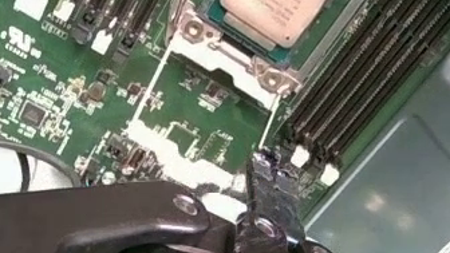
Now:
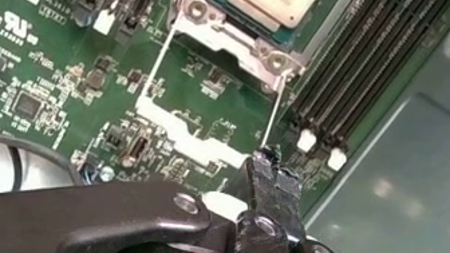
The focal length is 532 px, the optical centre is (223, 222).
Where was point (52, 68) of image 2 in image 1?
[55, 80]
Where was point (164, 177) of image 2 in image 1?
[163, 181]
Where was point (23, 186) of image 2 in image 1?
[27, 190]
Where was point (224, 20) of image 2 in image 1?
[220, 39]
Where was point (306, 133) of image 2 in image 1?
[300, 149]
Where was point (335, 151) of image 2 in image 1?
[329, 167]
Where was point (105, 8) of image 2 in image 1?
[103, 28]
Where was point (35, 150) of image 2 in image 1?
[41, 157]
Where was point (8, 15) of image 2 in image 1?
[12, 30]
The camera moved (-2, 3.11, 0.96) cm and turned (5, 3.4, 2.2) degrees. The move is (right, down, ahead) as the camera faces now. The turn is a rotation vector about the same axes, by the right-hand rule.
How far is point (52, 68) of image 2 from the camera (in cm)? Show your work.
Match in image 1: (55, 80)
Lens distortion: small
Without the rotation = (55, 80) rotated by (-5, -3.4, -2.2) degrees = (19, 133)
Shift in y = 133 - 68 = 65 px
Pixels from centre = 133 - 222 = -89 px
Depth = (focal length × move down - pixels from centre × move ahead) / shift = (532 × 3.11 - (-89) × 0.96) / 65 = (1654.52 - (-85.44)) / 65 = 1739.96 / 65 = 26.8 cm
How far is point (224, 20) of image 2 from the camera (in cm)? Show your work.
Match in image 1: (220, 39)
Lens distortion: small
Without the rotation = (220, 39) rotated by (-5, -3.4, -2.2) degrees = (183, 90)
Shift in y = 90 - 20 = 70 px
Pixels from centre = 90 - 222 = -132 px
Depth = (focal length × move down - pixels from centre × move ahead) / shift = (532 × 3.11 - (-132) × 0.96) / 70 = (1654.52 - (-126.72)) / 70 = 1781.24 / 70 = 25.4 cm
